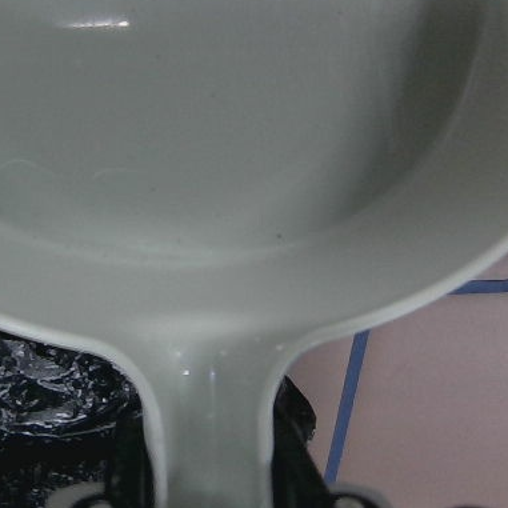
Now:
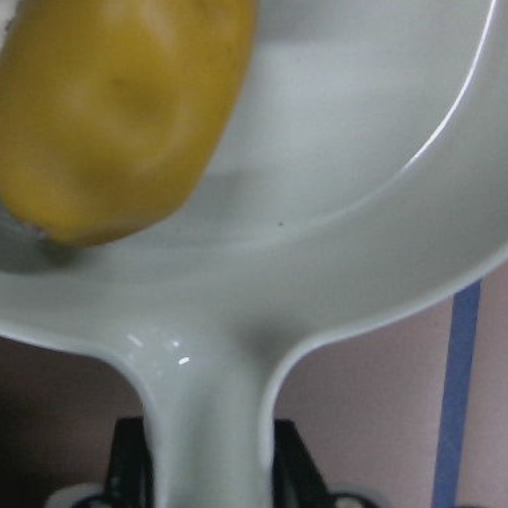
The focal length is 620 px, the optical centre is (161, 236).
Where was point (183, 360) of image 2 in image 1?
moved
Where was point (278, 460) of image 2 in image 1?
on the gripper
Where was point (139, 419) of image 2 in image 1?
on the gripper
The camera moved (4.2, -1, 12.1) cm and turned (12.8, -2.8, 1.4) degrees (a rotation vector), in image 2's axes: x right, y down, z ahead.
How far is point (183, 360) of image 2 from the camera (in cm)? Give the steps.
Same point in image 1: it moved, so can't triangulate
Depth: about 15.3 cm
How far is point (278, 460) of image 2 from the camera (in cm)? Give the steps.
Same point in image 1: it moves with the camera, so can't triangulate
Depth: about 14.0 cm
